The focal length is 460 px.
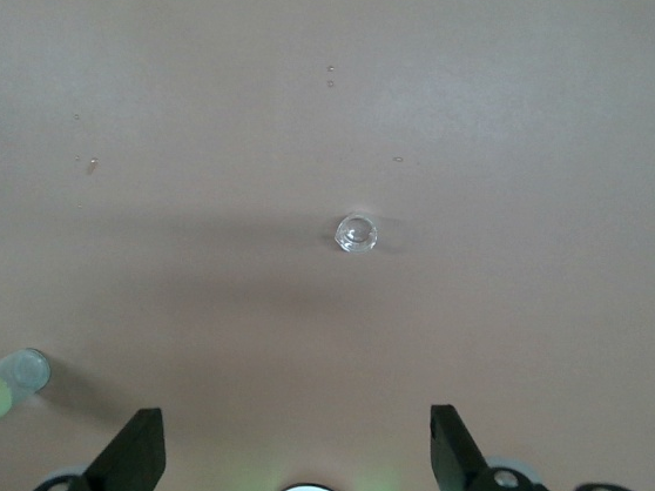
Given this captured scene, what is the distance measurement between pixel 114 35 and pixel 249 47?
19.0 cm

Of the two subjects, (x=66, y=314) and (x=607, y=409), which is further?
(x=66, y=314)

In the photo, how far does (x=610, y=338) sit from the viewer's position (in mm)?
630

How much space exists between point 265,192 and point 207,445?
426 mm

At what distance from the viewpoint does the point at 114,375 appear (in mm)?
727

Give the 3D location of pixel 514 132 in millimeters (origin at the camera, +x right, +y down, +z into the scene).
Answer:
(245, -148, 591)

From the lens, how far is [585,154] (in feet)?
1.924

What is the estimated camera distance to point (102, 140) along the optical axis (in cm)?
65.3

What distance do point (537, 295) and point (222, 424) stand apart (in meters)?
0.517

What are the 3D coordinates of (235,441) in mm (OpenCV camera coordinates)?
(-148, 314, 728)

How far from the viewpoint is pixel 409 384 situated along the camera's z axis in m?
0.676

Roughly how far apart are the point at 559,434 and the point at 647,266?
273 millimetres

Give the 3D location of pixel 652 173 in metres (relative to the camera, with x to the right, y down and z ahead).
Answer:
(0.421, -0.094, 0.582)

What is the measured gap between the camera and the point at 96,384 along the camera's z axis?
734mm

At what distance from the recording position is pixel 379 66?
0.592 metres

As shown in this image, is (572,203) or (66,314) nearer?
(572,203)

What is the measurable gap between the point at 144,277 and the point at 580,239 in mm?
625

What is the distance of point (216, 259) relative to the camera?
66.9 cm

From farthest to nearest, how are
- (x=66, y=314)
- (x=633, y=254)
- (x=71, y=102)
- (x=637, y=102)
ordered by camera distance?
(x=66, y=314) → (x=71, y=102) → (x=633, y=254) → (x=637, y=102)

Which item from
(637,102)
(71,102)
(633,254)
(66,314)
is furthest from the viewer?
(66,314)

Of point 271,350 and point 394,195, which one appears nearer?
point 394,195

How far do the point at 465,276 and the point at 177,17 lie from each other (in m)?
0.527

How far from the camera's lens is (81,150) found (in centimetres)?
65.9
